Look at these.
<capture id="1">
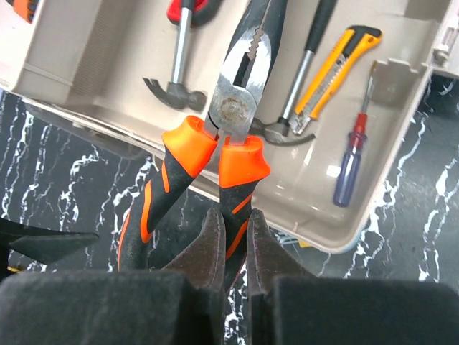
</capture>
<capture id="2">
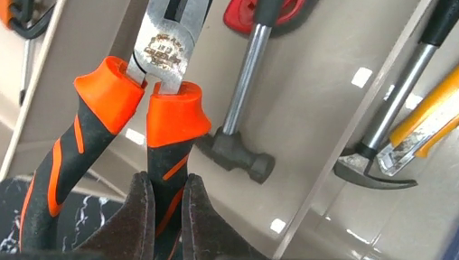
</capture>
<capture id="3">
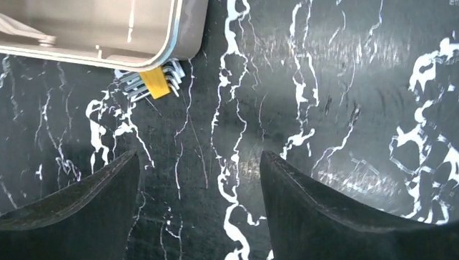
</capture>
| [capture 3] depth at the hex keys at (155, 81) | 10.9 in |
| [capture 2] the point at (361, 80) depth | 8.4 in |
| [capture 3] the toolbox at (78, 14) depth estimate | 11.2 in |
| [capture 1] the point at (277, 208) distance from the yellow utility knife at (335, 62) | 7.1 in |
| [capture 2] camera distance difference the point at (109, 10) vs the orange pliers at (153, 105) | 2.7 in |
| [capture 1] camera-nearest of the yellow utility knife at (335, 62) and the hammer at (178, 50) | the hammer |
